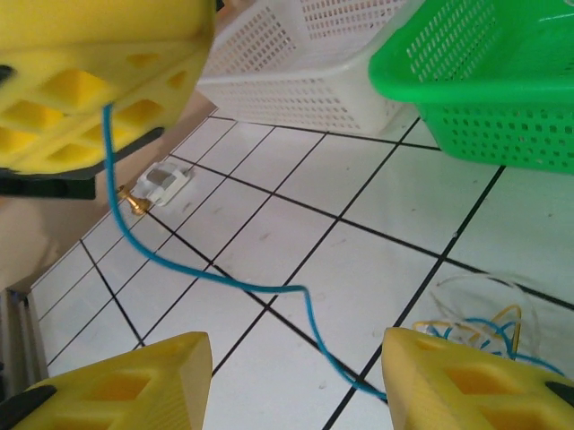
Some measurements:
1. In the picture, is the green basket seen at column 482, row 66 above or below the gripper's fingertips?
Above
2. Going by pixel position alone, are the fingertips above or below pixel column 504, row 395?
Above
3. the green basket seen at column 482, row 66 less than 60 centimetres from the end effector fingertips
Yes
